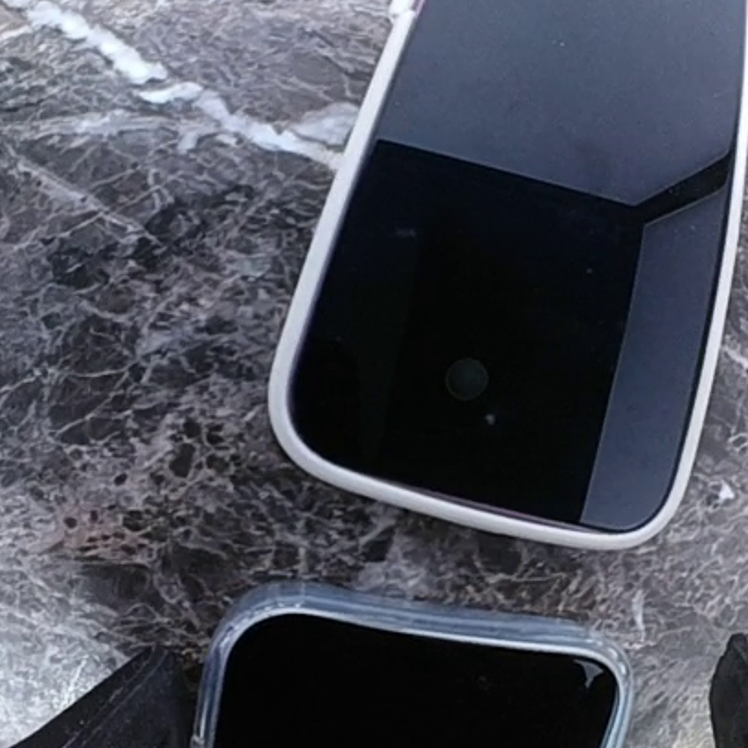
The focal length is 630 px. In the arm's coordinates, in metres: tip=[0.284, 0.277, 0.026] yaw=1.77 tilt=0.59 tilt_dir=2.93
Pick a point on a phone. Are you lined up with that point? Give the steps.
Phone: at (495, 361)
Where the gripper would land: (451, 688)
Error right in the picture ≈ 0.008 m
Error up in the picture ≈ 0.055 m
Picture right, in the arm's axes = (cos(yaw), sin(yaw)) = (cos(1.77), sin(1.77)) = (-0.198, 0.980)
Picture up, in the arm's axes = (-sin(yaw), cos(yaw)) = (-0.980, -0.198)
Move = error right × picture right + error up × picture up = 0.008 × (-0.198, 0.980) + 0.055 × (-0.980, -0.198) = (-0.055, -0.003) m
Goal = tip + move = (0.284, 0.277) + (-0.055, -0.003) = (0.229, 0.274) m
Distance to move = √((-0.055)² + (-0.003)²) = 0.055 m
Lined up (within 0.02 m)? 0.055 ≥ 0.02, so no
